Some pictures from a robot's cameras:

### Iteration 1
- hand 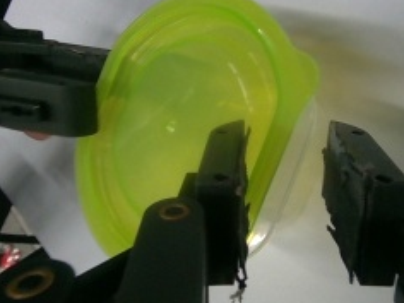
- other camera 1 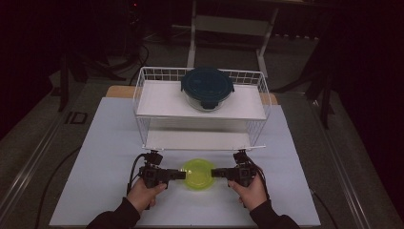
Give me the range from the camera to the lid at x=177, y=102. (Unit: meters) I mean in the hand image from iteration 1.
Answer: approximately 0.143 meters

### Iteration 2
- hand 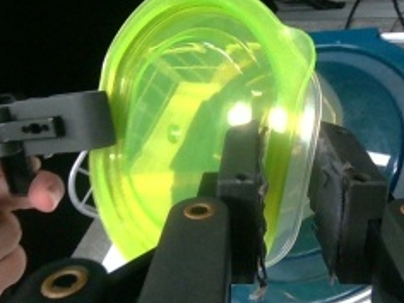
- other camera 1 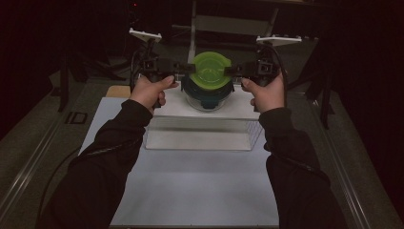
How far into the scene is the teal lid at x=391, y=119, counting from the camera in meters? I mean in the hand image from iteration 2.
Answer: approximately 0.158 meters
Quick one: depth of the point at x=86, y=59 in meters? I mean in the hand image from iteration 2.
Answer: approximately 1.252 meters
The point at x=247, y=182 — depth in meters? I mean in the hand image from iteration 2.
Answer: approximately 0.077 meters
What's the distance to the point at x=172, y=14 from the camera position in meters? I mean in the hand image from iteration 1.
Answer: approximately 0.145 meters
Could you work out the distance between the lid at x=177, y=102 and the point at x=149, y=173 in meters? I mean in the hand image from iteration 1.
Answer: approximately 0.029 meters
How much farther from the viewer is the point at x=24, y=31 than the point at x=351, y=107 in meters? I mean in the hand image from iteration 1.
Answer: approximately 0.063 meters
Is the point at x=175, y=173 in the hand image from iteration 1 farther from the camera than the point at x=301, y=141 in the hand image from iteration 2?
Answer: yes
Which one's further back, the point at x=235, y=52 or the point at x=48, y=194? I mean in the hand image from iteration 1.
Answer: the point at x=48, y=194
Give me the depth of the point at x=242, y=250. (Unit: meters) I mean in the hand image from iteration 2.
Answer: approximately 0.080 meters
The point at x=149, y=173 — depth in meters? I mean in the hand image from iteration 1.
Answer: approximately 0.145 meters
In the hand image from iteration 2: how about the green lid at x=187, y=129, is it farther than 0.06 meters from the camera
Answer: yes
